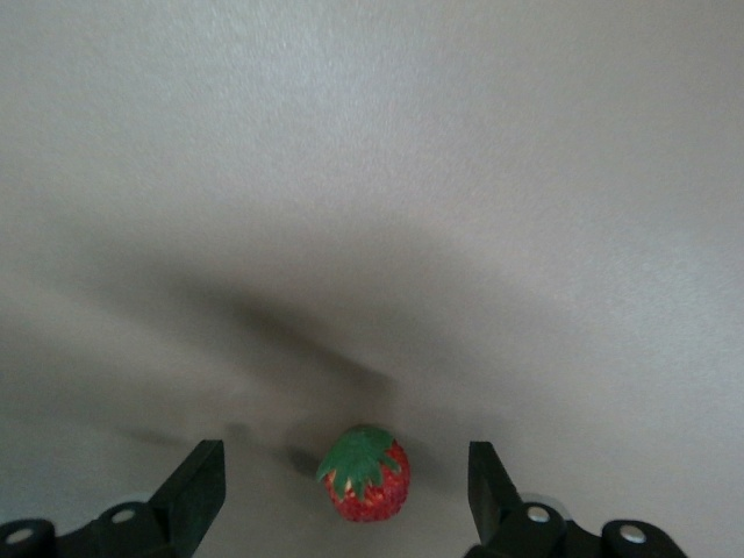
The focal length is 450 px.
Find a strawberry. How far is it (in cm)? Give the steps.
Location: (365, 471)
Edges: (342, 435), (392, 515)
Apparent span = √((392 − 342)² + (515 − 435)²) = 94 px
Real span ≈ 3.2 cm
Depth = focal length × real span ÷ apparent span = 450 × 3.2 ÷ 94 = 15.3 cm
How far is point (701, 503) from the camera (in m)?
0.199
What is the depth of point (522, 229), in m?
0.159
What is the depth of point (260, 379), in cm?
16.1
